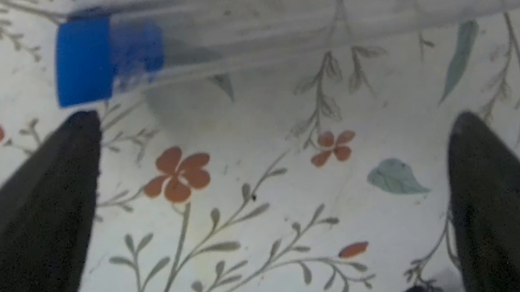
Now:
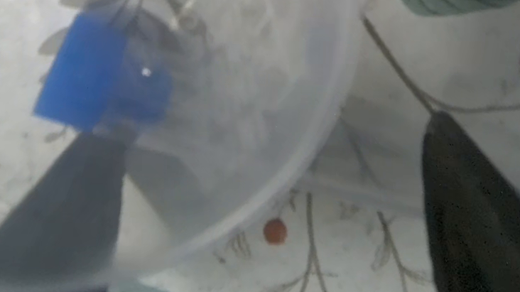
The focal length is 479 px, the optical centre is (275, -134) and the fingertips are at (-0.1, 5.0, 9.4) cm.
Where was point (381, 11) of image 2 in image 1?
out of view
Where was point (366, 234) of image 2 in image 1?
out of view
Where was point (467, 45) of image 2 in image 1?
out of view
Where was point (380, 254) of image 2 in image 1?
[400, 0]
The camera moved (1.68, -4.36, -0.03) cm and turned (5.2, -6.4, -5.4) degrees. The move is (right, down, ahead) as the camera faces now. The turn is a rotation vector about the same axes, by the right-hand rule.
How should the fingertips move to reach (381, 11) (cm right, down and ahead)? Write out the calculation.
In image 1: out of view, so can't triangulate
Depth by eye ≈ 9.7 cm
Right of the camera = (x − centre x) × depth / focal length = (381 − 275) × 9.7 / 479 = 2.1 cm
Down from the camera = (y − centre y) × depth / focal length = (11 − (-134)) × 9.7 / 479 = 2.9 cm
Offset = (right, down, depth) − fingertips = (2.1, 2.9, 9.7) − (-0.1, 5.0, 9.4) = (2.2, -2.1, 0.3) cm
Would the fingertips close on that exact spot? no
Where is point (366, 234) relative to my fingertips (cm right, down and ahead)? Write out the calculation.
In image 1: out of view, so can't triangulate
Depth by eye ≈ 11.7 cm
Right of the camera ≈ 2.2 cm
Down from the camera ≈ 8.5 cm
Offset = (right, down, depth) − fingertips = (2.2, 8.5, 11.7) − (-0.1, 5.0, 9.4) = (2.3, 3.5, 2.3) cm
Would the fingertips close on that exact spot? no
